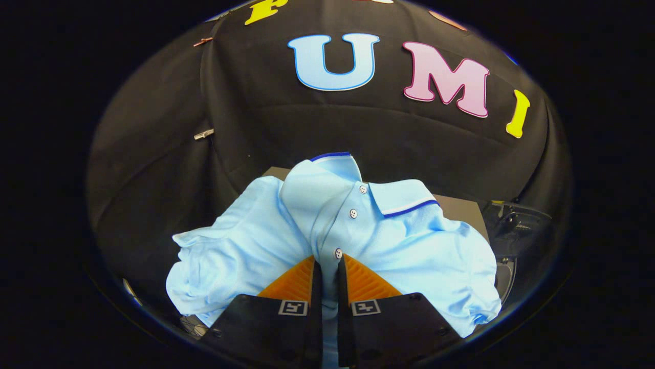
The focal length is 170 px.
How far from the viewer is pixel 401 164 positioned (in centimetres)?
69.0

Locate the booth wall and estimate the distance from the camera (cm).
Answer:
(327, 134), 65.7 cm

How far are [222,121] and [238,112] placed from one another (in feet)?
0.364

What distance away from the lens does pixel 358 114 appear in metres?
0.575

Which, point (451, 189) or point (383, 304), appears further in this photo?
point (451, 189)

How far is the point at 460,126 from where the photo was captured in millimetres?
483

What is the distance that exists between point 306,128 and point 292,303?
27.56 inches

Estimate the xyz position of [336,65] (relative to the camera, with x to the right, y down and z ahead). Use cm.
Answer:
(1.8, -51.9, 43.9)

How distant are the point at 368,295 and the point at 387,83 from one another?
67.2 centimetres

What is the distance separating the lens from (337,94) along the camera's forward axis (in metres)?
0.527

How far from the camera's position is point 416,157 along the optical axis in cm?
64.7

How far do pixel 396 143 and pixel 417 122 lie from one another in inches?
5.36

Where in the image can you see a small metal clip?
(203, 134)

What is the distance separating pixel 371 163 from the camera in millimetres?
722

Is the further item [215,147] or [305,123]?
[215,147]

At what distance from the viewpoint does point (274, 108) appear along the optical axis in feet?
1.979

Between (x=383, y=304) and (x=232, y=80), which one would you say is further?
(x=232, y=80)

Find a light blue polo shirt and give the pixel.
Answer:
(327, 225)

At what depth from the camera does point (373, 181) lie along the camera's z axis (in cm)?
78.6

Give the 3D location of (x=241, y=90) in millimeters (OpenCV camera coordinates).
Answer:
(-405, -520, 544)
